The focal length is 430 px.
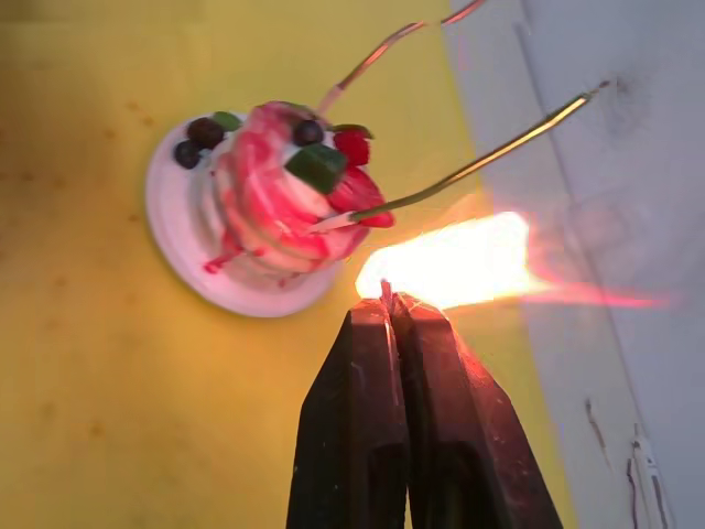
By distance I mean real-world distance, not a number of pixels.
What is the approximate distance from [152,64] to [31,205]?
107mm

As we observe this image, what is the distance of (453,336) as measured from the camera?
0.252 ft

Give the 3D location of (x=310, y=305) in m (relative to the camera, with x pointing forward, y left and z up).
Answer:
(0.265, 0.026, -0.027)

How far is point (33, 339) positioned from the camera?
173 millimetres

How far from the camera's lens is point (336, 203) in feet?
0.645

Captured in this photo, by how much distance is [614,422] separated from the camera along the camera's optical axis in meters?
0.524

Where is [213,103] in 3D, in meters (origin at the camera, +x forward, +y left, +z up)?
(0.262, 0.085, 0.096)

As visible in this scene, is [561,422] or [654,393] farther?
[654,393]

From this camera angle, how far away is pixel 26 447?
16.2 centimetres

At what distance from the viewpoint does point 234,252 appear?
21.1cm

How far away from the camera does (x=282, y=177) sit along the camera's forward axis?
19.2cm

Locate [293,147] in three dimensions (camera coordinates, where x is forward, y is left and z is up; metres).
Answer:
(0.197, 0.027, 0.052)

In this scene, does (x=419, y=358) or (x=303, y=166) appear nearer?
(x=419, y=358)

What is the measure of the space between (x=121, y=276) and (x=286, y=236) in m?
0.081

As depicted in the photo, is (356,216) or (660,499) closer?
(356,216)

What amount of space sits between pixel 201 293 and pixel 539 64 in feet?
2.222

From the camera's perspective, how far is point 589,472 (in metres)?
0.453

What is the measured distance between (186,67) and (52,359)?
0.582 feet

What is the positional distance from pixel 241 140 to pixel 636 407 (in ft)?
2.084

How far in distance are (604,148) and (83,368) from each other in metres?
0.677

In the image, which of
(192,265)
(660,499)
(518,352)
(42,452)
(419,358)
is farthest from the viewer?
(660,499)

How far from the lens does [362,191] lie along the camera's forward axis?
0.206m

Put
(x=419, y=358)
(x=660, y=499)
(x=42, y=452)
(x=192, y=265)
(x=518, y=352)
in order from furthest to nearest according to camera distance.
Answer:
(x=660, y=499) > (x=518, y=352) > (x=192, y=265) > (x=42, y=452) > (x=419, y=358)
